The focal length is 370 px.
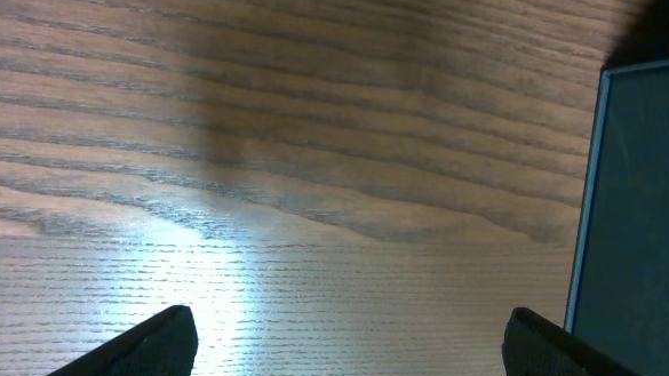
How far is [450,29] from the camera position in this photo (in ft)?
0.529

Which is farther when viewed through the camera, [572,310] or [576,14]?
[572,310]

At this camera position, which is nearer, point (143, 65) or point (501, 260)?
point (143, 65)

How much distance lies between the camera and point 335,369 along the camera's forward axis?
18.2 centimetres

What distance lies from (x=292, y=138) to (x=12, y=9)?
0.347 feet

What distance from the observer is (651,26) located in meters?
0.179

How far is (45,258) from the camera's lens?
0.150m

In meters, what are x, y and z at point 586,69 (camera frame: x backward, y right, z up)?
(-0.177, 0.123, 0.058)

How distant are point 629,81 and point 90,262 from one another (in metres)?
0.247

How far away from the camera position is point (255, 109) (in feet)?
0.503

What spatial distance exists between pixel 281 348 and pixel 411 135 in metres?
0.116

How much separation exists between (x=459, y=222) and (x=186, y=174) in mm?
126

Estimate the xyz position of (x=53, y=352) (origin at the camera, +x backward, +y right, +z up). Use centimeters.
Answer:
(-15.7, -11.8, -6.9)

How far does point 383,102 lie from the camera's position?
0.162 m

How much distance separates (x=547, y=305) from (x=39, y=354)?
0.244m

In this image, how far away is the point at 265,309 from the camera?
0.170 meters

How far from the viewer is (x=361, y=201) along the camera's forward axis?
168mm

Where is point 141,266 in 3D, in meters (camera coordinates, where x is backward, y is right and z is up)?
(-0.157, -0.081, -0.033)

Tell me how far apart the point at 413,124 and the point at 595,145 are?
3.84 inches

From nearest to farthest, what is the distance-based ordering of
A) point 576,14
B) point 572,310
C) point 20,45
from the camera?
point 20,45 < point 576,14 < point 572,310

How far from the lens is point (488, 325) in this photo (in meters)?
0.193

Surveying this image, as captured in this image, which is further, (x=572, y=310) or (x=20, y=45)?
(x=572, y=310)

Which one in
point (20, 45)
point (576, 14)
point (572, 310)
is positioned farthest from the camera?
point (572, 310)
